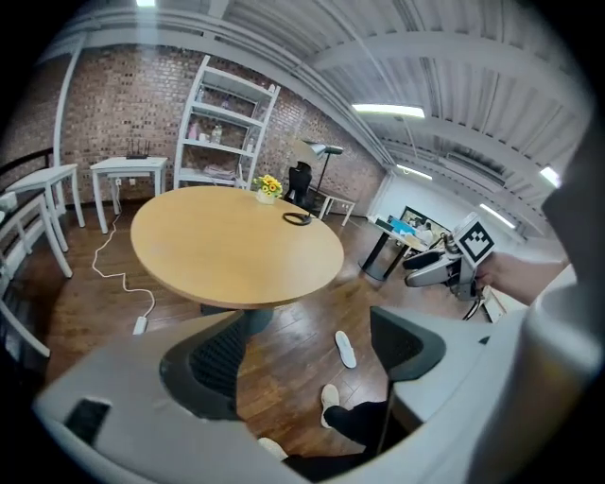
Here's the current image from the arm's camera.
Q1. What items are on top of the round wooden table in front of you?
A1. Yellow flowers in a pot and a black ring-shaped object

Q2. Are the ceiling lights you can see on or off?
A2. On

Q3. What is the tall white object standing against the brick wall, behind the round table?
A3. A shelving unit

Q4. Would you say the white slipper at (347, 349) lies more than 90 in from where the camera is?
A4. No

Q5. closer one? pixel (251, 334) / pixel (408, 129)
A5. Pixel (251, 334)

